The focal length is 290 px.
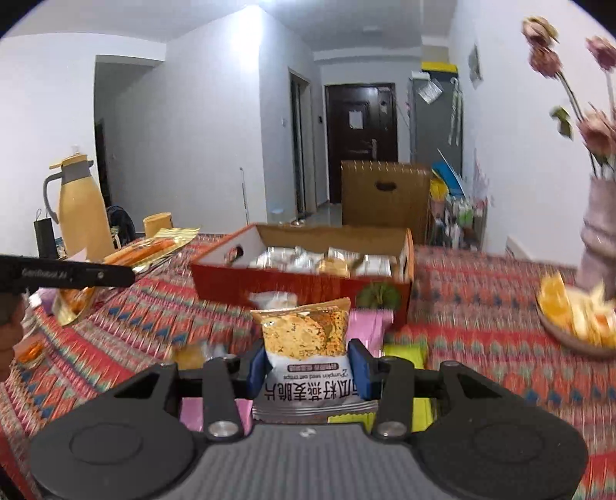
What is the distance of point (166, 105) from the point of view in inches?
106.60

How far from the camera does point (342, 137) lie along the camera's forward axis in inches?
171.49

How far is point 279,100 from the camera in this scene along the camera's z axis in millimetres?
2819

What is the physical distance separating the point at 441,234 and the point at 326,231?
1892mm

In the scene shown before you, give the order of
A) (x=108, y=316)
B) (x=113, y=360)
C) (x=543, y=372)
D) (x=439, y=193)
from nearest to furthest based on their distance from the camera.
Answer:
(x=543, y=372) < (x=113, y=360) < (x=108, y=316) < (x=439, y=193)

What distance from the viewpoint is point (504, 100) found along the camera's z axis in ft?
3.59

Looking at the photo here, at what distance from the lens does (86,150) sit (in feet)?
6.43

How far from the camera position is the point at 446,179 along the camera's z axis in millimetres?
2268

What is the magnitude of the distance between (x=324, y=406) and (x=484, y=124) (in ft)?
7.35

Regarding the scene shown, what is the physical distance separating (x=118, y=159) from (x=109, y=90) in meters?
1.18

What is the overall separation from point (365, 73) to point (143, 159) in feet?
11.86

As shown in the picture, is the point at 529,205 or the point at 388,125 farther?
the point at 388,125

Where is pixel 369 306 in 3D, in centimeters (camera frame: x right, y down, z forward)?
(7.6, 3.6, 35.5)

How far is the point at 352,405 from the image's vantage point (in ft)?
0.38

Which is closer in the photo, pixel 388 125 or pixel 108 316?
pixel 108 316

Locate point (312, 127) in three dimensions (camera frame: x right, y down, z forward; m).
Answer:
(0.039, -2.262, 3.870)

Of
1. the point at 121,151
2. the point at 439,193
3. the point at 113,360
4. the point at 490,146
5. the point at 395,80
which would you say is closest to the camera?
the point at 113,360

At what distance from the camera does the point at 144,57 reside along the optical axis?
2181 millimetres

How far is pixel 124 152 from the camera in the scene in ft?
10.46

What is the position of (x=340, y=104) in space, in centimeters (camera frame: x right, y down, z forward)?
(51.4, -288.2, 410.6)

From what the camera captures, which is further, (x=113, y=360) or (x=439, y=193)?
(x=439, y=193)

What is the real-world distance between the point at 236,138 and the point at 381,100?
2678 mm

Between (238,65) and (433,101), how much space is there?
2.02 m
